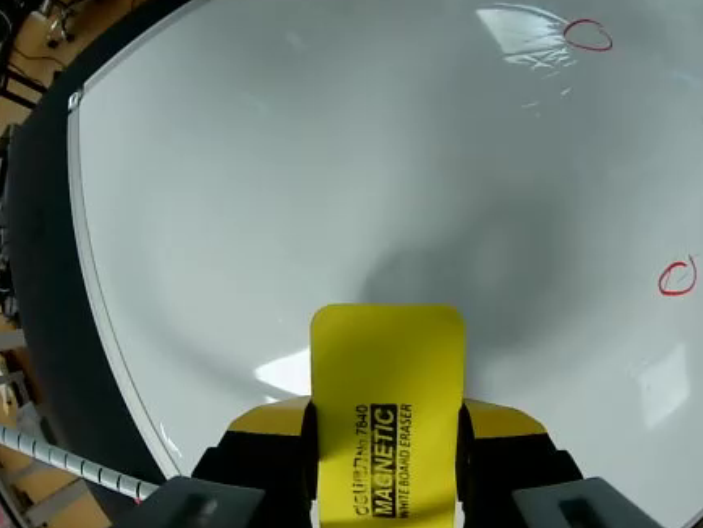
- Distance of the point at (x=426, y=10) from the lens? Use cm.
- Approx. 16 centimeters.
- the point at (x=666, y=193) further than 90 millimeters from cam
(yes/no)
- Yes.
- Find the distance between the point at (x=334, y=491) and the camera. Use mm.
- Approx. 91 millimeters.
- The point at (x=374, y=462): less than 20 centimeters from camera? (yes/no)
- Yes.
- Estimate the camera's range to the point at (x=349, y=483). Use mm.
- Approx. 91 millimeters.
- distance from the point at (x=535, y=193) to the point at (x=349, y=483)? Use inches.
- Approx. 6 inches.
